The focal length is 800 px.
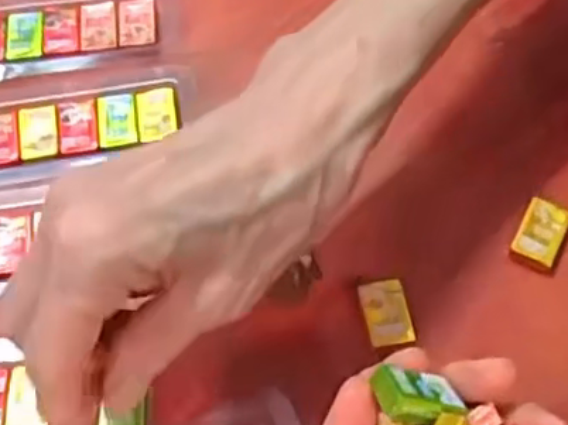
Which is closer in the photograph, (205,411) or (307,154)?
(307,154)

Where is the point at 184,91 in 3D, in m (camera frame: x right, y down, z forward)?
(-0.044, -0.054, 0.352)

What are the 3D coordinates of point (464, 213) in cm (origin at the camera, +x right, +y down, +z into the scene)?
(7.4, 0.0, 33.4)

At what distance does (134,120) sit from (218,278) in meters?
0.14

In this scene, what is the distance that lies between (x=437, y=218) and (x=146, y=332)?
14.2 centimetres

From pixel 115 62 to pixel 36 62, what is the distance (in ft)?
0.12

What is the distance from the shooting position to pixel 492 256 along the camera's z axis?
0.33 metres

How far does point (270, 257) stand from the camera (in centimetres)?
22.9

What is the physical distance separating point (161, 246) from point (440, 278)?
0.14 metres

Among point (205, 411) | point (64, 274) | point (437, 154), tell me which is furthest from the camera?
point (437, 154)

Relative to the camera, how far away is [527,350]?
31.2 centimetres

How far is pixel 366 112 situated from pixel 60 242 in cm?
9.3

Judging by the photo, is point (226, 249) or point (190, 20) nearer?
point (226, 249)

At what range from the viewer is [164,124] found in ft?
1.12

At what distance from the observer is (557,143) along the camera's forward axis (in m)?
0.35

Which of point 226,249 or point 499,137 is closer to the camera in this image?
point 226,249

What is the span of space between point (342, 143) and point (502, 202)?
13.1 centimetres

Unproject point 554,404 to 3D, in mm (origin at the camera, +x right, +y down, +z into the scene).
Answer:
(100, 71, 305)

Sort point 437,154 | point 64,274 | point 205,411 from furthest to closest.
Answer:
point 437,154 > point 205,411 > point 64,274

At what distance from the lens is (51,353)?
225 mm

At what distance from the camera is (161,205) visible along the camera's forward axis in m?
0.22

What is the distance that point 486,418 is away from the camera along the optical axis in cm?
25.2

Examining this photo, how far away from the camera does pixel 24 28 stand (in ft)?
1.19
